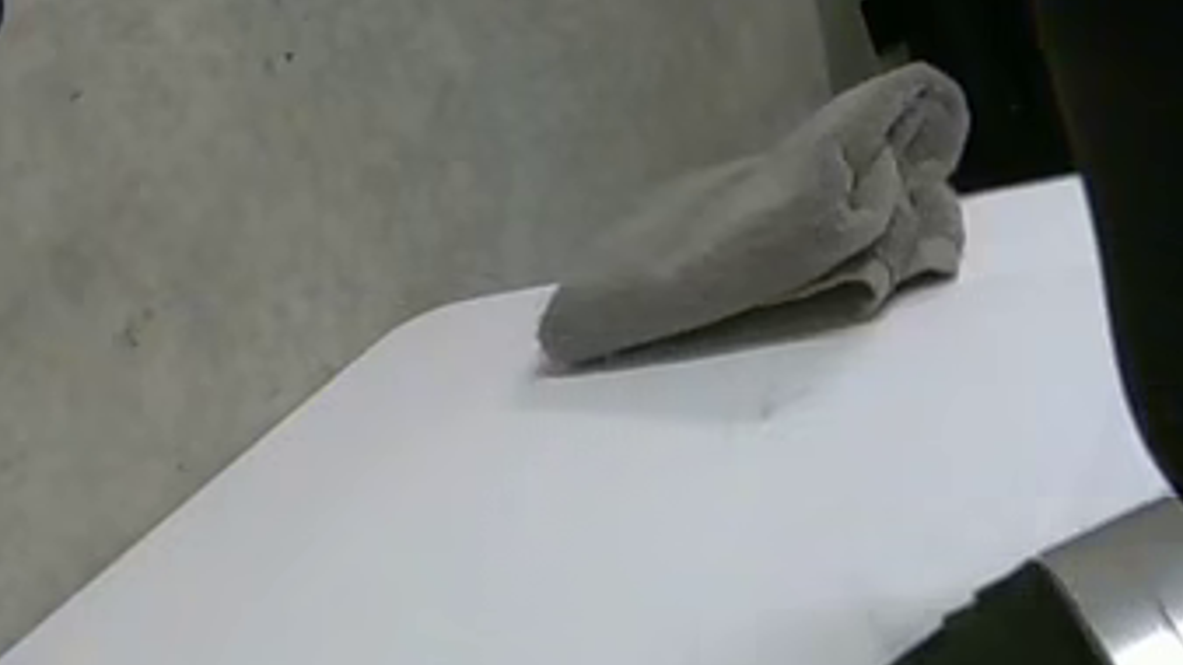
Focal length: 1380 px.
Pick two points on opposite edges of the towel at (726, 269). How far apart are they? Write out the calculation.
Real span ≈ 23.4 cm
Edge pixels: (555, 355), (959, 153)
Span in pixels = √((959 - 555)² + (355 - 153)²) = 452 px
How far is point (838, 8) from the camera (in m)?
1.783
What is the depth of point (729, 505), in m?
0.561
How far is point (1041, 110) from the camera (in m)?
1.828
